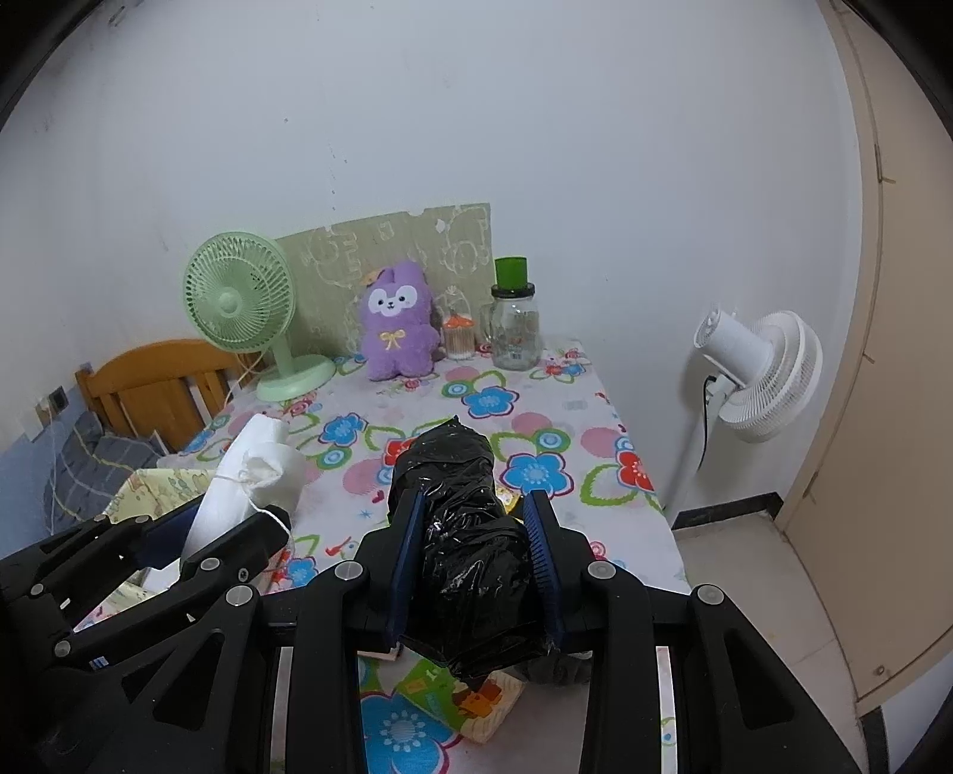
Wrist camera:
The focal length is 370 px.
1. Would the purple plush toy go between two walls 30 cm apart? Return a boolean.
true
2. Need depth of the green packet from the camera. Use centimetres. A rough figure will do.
17 cm
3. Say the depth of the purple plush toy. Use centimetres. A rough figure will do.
62 cm
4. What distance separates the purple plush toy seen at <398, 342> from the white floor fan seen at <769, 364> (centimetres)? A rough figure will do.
70 cm
